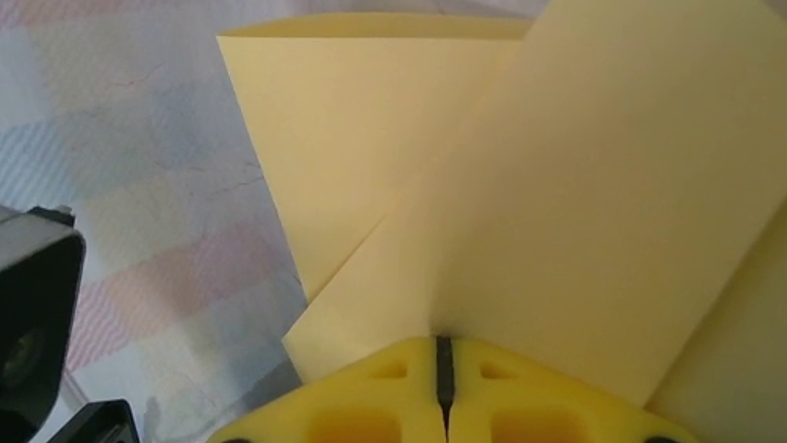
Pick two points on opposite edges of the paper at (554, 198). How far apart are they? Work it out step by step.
Real span ≈ 3.2 cm
Edge pixels: (464, 127), (703, 315)
Span in pixels = √((703 − 464)² + (315 − 127)²) = 304 px
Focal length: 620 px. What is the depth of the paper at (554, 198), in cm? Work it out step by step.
Distance from the camera = focal length × real span ÷ span in pixels = 620 × 3.2 ÷ 304 = 6.5 cm
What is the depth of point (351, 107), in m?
0.084
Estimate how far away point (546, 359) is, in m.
0.077
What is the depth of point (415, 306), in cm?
9.0
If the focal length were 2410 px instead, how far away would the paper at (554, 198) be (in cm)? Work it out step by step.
Distance from the camera = focal length × real span ÷ span in pixels = 2410 × 3.2 ÷ 304 = 25.4 cm
